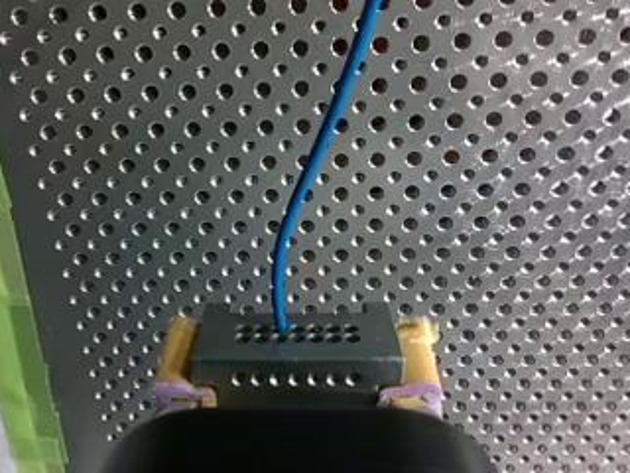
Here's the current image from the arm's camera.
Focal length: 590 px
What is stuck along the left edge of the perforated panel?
Green tape.

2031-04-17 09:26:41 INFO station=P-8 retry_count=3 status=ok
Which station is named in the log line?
The station in the log line is P-8.

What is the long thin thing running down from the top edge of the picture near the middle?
It is a blue cable or wire.

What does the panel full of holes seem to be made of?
It seems to be made of metal.

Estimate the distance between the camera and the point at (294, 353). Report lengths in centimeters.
11.1 centimetres or so.

